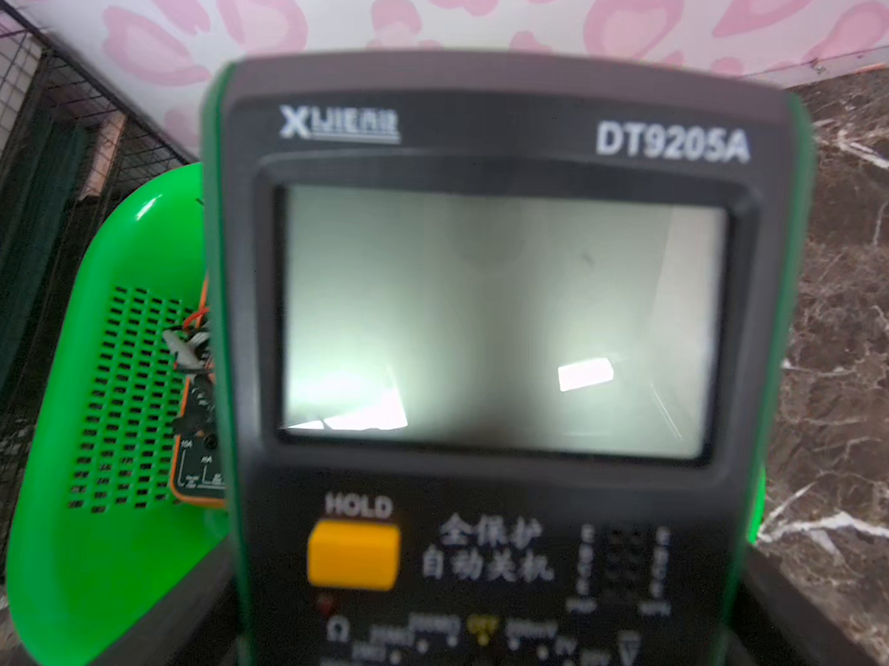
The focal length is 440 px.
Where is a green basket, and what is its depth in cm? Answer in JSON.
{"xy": [105, 545], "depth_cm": 25.2}
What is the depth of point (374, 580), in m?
0.064
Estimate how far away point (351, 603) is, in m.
0.066
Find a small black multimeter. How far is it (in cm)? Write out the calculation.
Position in the image: (506, 238)
Edges: (217, 358), (781, 358)
Size in pixels = 781 - 217 = 564 px
Real size ~ 8.1 cm
Depth = focal length * real size / size in pixels = 440 * 8.1 / 564 = 6.3 cm
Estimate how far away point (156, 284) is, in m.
0.314
